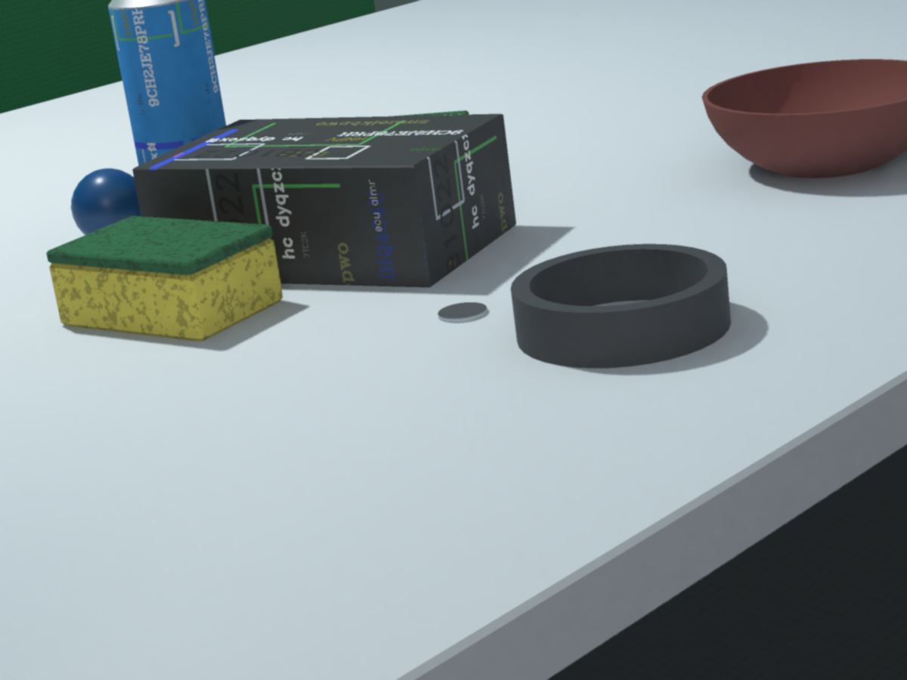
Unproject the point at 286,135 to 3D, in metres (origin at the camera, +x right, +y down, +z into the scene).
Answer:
(-0.088, -0.107, 0.926)

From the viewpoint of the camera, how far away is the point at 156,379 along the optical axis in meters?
0.770

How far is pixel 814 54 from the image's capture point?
4.113 feet

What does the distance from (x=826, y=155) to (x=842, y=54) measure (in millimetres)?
356

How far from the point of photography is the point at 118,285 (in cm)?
82.8

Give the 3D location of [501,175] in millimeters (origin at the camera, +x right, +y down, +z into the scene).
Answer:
(25, -85, 911)

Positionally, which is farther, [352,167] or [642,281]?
[352,167]

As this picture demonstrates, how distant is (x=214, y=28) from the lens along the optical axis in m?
4.415

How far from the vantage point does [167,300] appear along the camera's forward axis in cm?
81.2

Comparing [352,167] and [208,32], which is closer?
[352,167]

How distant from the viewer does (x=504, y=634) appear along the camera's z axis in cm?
52.7

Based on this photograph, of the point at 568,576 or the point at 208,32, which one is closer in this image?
the point at 568,576

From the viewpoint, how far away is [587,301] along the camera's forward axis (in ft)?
2.586

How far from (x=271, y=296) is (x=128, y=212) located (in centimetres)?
17.0

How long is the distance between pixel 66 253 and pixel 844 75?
1.494ft

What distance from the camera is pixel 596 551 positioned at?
1.836 feet

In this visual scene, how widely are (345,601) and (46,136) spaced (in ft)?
2.813

